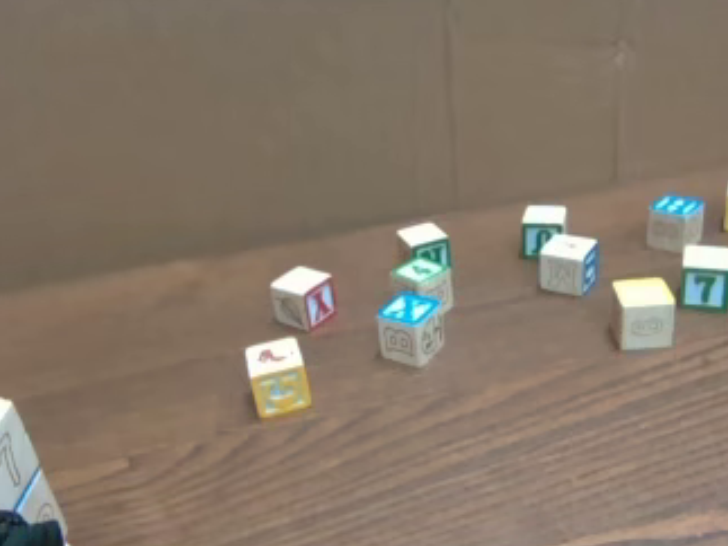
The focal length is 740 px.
Operator: Looking at the yellow cube at <273, 359>, how wide is it?
Robot: 31mm
